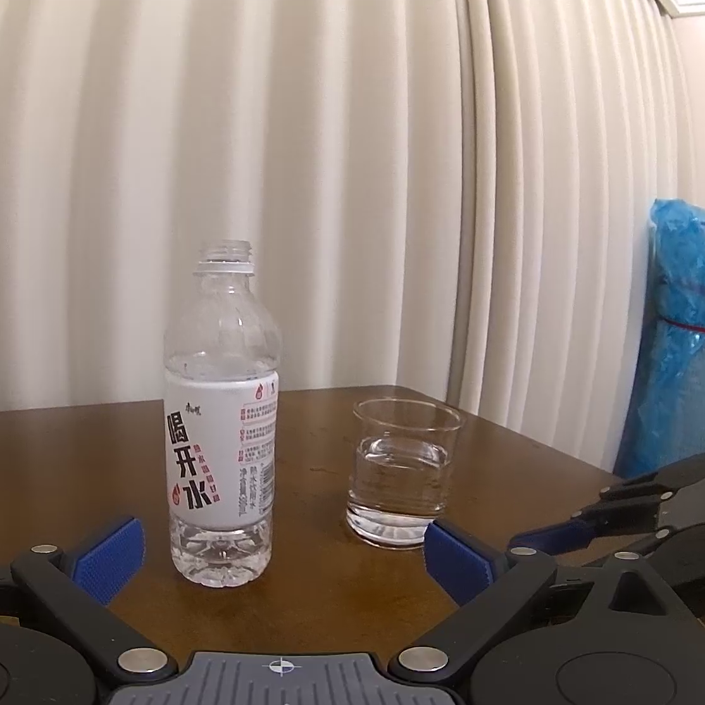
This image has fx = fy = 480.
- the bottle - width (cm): 5.5
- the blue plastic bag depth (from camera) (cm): 89.6
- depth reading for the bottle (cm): 22.4
